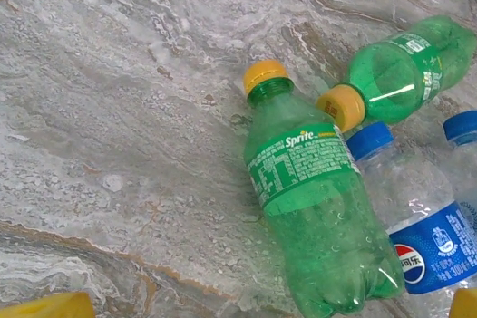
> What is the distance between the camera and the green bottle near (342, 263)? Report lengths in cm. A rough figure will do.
Approx. 17 centimeters
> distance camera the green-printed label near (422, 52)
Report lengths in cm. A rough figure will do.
Approx. 25 centimeters
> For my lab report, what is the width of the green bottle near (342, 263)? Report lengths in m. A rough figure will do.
Approx. 0.06 meters
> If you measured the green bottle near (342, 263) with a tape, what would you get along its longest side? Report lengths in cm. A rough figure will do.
Approx. 16 centimeters
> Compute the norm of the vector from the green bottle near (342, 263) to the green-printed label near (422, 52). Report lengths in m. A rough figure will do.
Approx. 0.17 meters
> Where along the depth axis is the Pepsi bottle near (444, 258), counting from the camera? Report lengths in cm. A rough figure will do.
Approx. 21 centimeters
